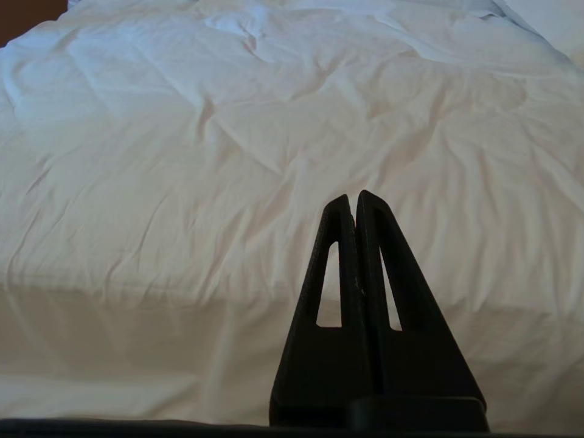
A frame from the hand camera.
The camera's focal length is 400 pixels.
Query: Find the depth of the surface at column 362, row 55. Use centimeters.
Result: 67.6 centimeters
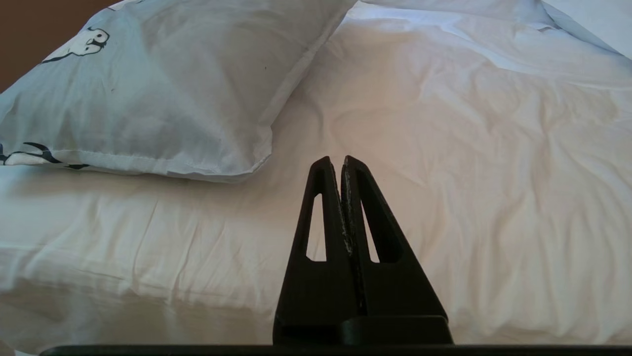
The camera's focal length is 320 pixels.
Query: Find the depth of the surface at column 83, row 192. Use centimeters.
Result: 37.1 centimeters
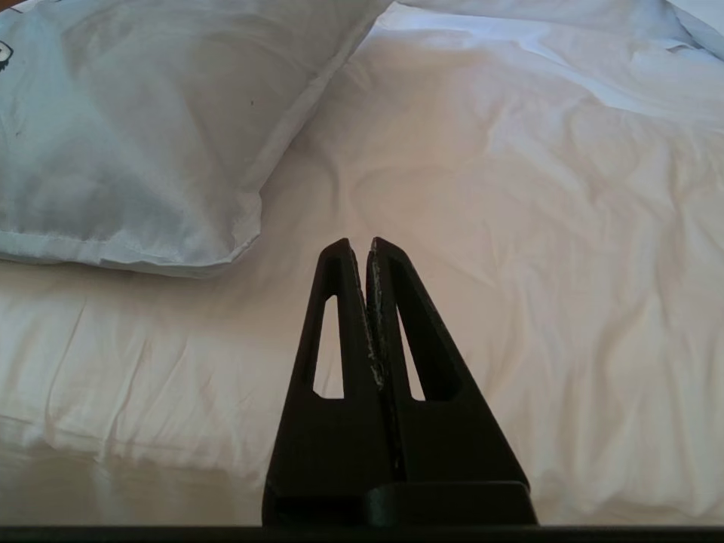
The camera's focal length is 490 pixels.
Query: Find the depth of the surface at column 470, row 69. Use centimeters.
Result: 68.7 centimeters
